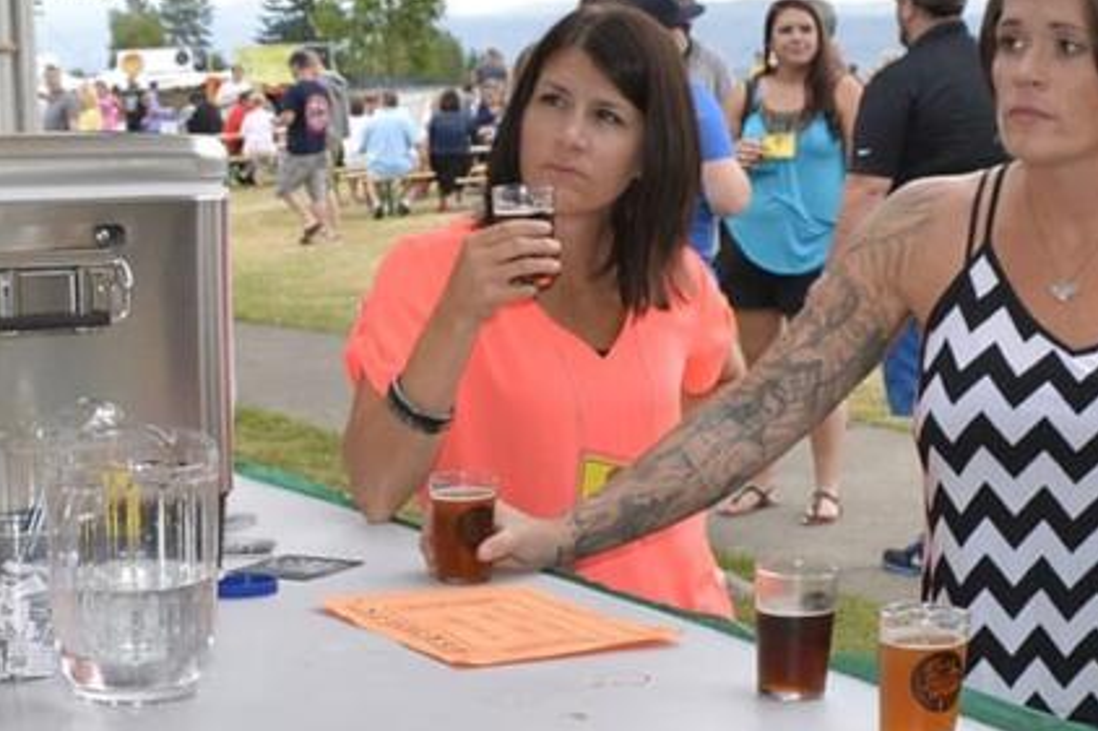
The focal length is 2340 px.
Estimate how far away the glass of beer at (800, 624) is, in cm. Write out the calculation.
Edge pixels: (796, 564), (796, 702)
Physical size ≈ 13.2 cm
Size in the image = 702 − 564 = 138 px
Depth = focal length × physical size / size in the image = 2340 × 13.2 / 138 = 223.8 cm
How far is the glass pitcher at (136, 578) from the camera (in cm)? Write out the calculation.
Edge pixels: (129, 421), (129, 705)
Physical size ≈ 27.5 cm
Size in the image = 705 − 421 = 284 px
Depth = focal length × physical size / size in the image = 2340 × 27.5 / 284 = 226.6 cm
